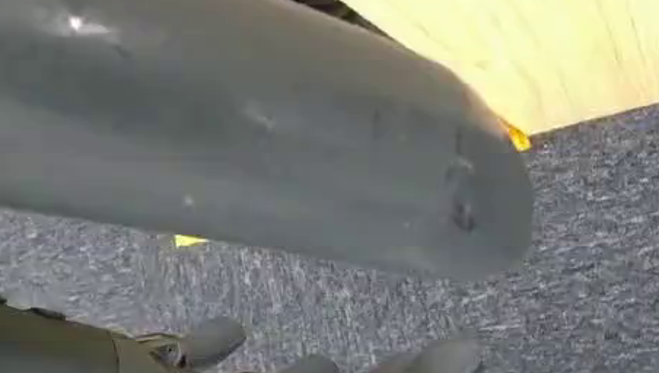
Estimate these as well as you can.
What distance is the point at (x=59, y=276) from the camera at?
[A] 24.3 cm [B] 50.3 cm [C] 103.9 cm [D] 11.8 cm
[C] 103.9 cm

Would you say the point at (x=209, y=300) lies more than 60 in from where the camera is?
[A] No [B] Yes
[A] No

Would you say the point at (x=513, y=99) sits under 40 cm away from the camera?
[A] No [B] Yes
[A] No

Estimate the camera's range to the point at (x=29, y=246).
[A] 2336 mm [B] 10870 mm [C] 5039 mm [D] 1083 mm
[D] 1083 mm

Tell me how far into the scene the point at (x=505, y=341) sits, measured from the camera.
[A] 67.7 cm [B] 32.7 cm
[A] 67.7 cm

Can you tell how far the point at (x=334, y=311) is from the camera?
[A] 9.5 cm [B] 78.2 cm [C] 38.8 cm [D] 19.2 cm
[B] 78.2 cm

